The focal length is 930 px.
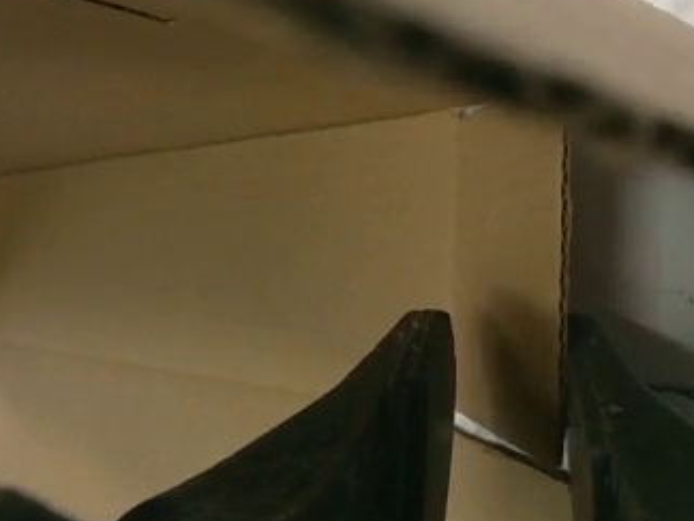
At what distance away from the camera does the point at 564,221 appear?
6.03 inches

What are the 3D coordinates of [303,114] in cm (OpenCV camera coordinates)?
(-0.8, -3.0, 19.9)

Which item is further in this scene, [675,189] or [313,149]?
[313,149]

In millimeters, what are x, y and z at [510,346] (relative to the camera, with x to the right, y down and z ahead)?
(29, 15, 161)

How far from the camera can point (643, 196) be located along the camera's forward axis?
0.15 meters

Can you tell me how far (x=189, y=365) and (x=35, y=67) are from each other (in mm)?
88

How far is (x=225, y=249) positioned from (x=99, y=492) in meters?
0.09

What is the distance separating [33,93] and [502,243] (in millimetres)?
104

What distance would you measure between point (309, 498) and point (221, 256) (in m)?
0.16

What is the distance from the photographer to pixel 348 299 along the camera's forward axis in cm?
19.9

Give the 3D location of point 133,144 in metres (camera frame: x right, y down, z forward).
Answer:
(-0.052, -0.030, 0.250)

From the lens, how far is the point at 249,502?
0.08m

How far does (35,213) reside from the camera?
0.999ft

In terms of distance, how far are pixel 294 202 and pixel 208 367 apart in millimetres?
50

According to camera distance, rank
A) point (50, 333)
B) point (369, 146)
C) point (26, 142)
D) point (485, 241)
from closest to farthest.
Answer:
point (485, 241) < point (369, 146) < point (26, 142) < point (50, 333)

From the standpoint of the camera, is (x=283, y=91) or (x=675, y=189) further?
(x=283, y=91)

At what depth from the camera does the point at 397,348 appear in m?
0.12

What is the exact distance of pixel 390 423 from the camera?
9.9cm

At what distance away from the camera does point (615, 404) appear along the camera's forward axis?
9.8 centimetres

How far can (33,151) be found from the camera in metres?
0.27

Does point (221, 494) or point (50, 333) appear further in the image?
point (50, 333)

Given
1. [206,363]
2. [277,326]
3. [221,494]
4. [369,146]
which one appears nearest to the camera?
[221,494]

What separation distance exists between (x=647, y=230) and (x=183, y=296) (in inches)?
5.29
